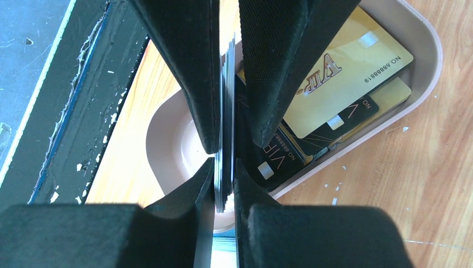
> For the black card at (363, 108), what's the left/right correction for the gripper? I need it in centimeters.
8.8 right
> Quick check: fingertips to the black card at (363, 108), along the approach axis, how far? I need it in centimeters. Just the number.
2.8
